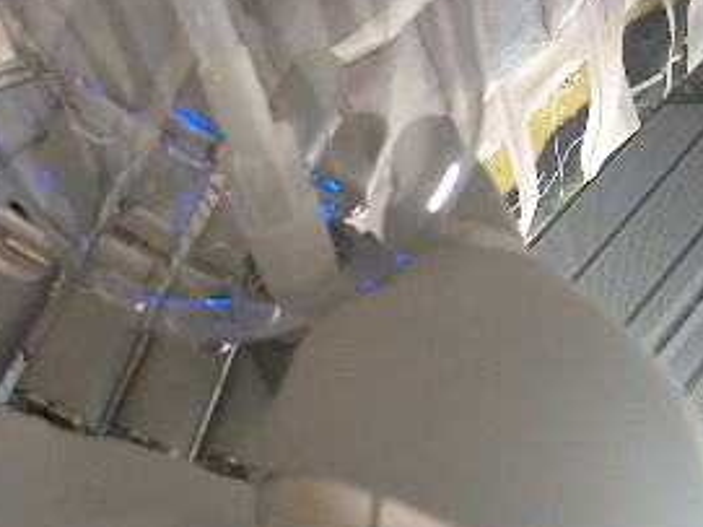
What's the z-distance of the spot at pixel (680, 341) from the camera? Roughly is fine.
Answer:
1.7 m
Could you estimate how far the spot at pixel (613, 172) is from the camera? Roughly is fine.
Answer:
2.2 m
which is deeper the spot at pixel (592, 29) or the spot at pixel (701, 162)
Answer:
the spot at pixel (701, 162)
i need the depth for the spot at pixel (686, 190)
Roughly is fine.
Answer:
2.1 m
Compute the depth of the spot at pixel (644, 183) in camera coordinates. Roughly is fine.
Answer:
2.1 m
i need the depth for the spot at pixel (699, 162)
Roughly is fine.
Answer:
2.1 m
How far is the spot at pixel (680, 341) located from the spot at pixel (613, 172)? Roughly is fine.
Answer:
0.7 m
